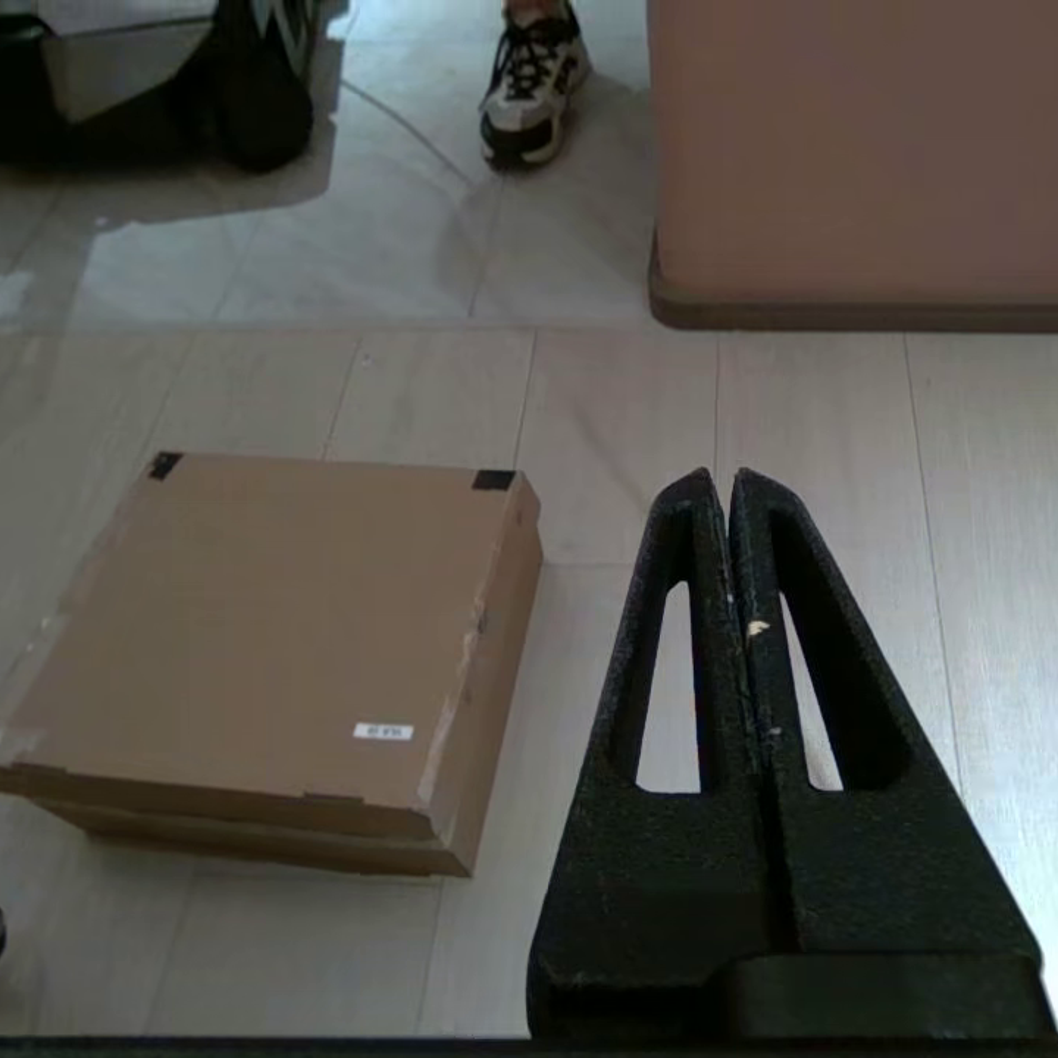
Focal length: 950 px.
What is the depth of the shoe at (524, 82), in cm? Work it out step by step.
True size ≈ 10.6 cm
Edge pixels: (493, 73), (570, 96)
Size in pixels = √((570 − 493)² + (96 − 73)²) = 80 px
Depth = focal length × true size ÷ size in pixels = 950 × 10.6 ÷ 80 = 125.9 cm
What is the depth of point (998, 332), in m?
1.02
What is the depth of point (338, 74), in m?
1.40
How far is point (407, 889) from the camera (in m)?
0.73
